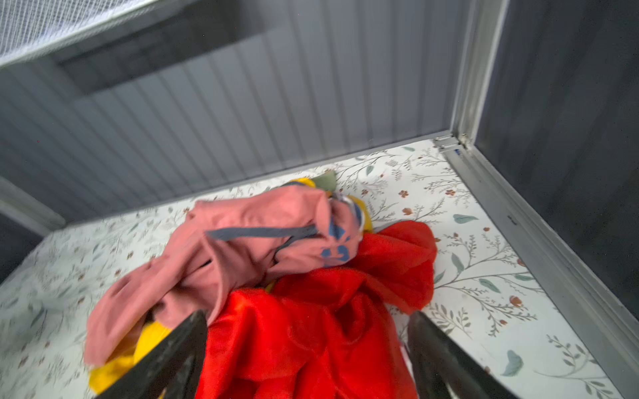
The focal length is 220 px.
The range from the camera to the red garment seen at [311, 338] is 17.0 cm.
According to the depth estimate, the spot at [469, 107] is 47.1 cm from the camera.
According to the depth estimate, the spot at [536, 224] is 34.2 cm from the camera.
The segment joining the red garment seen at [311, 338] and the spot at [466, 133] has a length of 53.6 cm.
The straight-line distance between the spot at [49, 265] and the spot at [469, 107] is 105.7 cm.
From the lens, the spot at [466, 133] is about 50.2 cm away.
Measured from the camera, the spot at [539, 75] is 31.5 cm away.
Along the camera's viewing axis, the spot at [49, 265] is 56.6 cm out.
